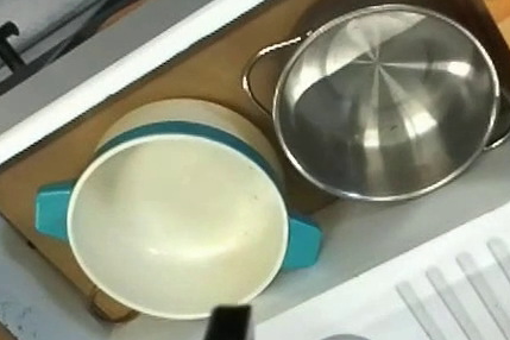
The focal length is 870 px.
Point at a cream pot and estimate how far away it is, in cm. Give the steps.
Pixel: (177, 225)
Opposite edges: (80, 266), (277, 160)
Size in pixels = √((277 - 80)² + (266 - 160)²) = 224 px
Physical size ≈ 13.3 cm
Distance from the camera = focal length × physical size / size in pixels = 870 × 13.3 / 224 = 51.7 cm
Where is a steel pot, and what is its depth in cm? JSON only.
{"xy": [389, 102], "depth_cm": 49.1}
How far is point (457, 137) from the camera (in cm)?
49.2
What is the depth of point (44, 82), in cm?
50.5
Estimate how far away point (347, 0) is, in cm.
45.8
